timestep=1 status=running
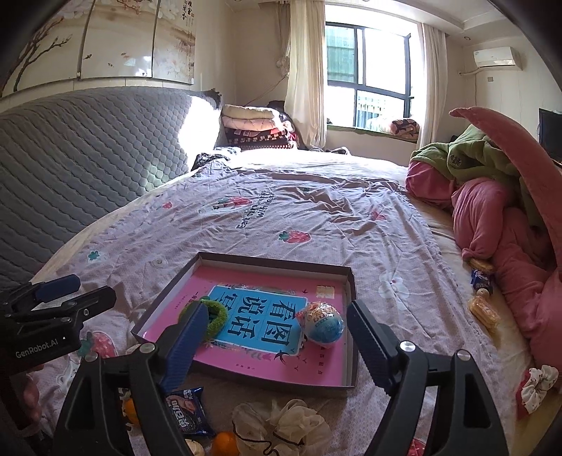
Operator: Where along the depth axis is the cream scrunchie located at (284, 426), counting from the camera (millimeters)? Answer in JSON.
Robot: {"answer_mm": 141}
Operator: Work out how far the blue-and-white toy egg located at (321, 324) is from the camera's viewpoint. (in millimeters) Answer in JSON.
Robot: {"answer_mm": 244}
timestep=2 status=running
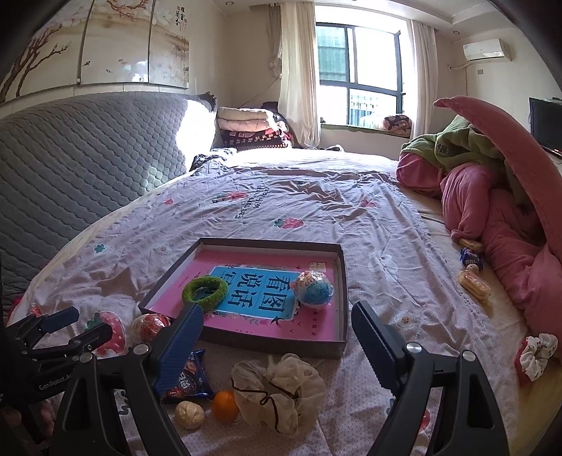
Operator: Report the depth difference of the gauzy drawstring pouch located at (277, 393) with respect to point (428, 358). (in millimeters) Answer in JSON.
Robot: {"answer_mm": 105}
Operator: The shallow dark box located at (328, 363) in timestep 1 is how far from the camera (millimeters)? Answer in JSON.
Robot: {"answer_mm": 238}
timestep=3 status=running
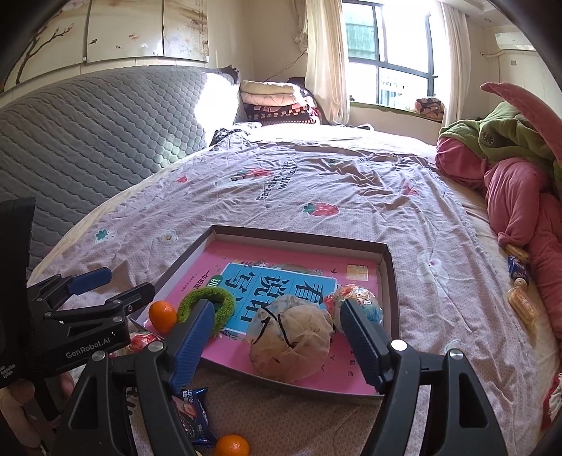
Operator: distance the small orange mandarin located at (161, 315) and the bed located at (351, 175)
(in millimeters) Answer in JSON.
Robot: {"answer_mm": 584}
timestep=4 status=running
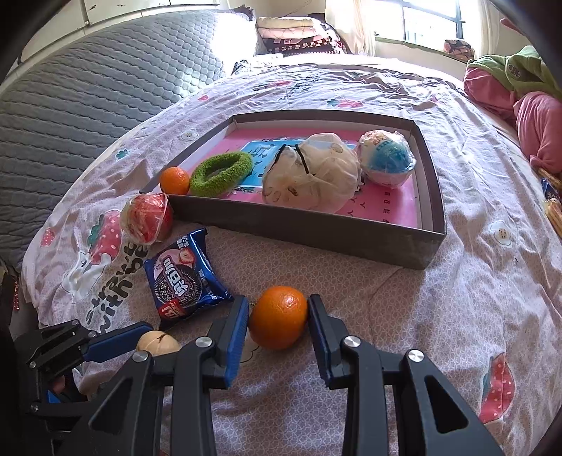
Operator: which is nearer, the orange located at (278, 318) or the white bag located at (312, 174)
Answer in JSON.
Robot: {"answer": "orange"}
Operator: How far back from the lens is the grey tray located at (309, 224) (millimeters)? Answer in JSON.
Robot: {"answer_mm": 146}
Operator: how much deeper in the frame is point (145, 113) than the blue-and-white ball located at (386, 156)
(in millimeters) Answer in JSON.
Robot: {"answer_mm": 475}
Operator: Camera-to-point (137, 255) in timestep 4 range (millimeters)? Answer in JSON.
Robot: {"answer_mm": 193}
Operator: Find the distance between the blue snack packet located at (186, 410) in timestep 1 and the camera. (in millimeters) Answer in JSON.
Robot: {"answer_mm": 168}
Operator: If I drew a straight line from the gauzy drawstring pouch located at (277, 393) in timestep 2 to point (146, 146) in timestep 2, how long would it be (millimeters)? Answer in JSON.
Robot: {"answer_mm": 1204}
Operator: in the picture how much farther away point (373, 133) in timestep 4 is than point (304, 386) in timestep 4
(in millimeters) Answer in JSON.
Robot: {"answer_mm": 56}
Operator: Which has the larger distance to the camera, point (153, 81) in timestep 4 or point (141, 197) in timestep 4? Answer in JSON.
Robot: {"answer": "point (153, 81) in timestep 4"}
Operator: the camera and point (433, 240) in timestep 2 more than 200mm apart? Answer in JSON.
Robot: {"answer": true}
